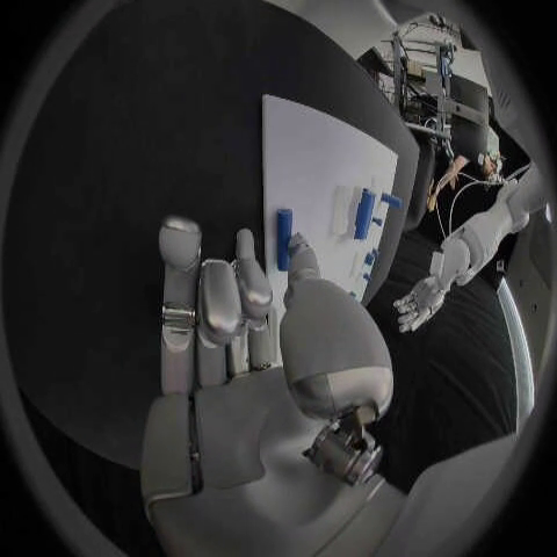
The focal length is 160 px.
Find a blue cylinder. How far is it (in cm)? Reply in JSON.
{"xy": [364, 214], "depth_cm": 19.9}
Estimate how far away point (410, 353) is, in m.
0.766
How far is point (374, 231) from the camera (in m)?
0.324
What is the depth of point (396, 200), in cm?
24.2
